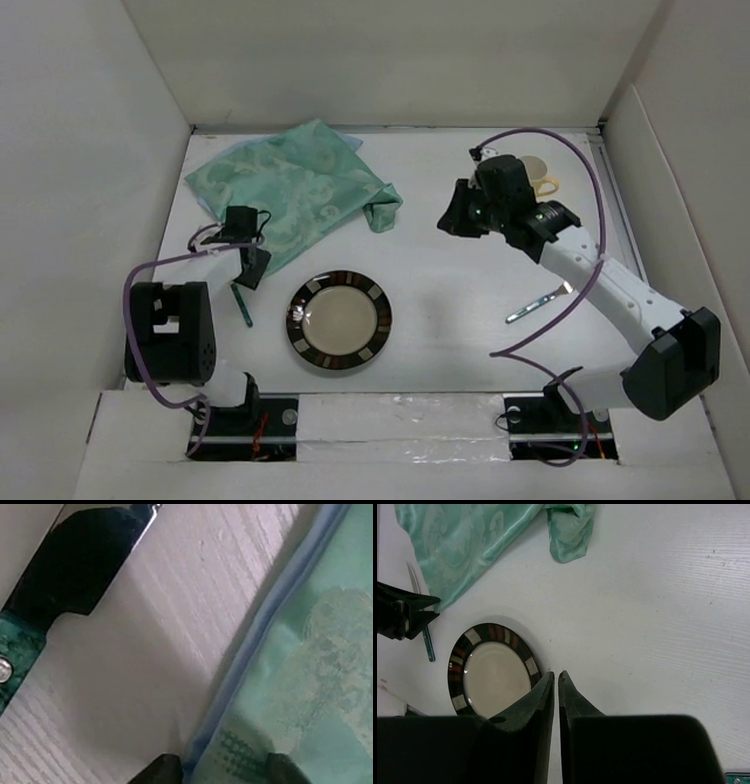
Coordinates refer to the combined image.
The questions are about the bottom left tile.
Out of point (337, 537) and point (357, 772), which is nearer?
point (337, 537)

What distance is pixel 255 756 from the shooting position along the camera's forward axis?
0.15 metres

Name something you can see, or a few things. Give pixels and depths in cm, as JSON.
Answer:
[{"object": "knife", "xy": [78, 540], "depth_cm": 12.2}]

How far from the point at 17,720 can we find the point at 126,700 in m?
0.03

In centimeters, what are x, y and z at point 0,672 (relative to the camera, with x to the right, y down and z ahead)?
(-4.4, 0.7, 12.7)

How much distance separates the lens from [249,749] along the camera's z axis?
0.15 metres

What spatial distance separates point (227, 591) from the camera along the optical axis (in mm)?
133

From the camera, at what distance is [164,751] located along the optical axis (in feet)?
0.48

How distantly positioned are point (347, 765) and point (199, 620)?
6.6cm

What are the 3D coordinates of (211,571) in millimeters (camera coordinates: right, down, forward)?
(6, -18, 131)

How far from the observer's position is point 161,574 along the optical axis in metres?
0.13

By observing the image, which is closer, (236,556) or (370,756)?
(236,556)

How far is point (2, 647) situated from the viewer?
0.13m

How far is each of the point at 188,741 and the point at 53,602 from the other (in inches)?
2.05

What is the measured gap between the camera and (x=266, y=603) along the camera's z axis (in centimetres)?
13.5

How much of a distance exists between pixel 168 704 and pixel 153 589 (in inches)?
1.24

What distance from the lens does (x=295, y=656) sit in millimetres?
141
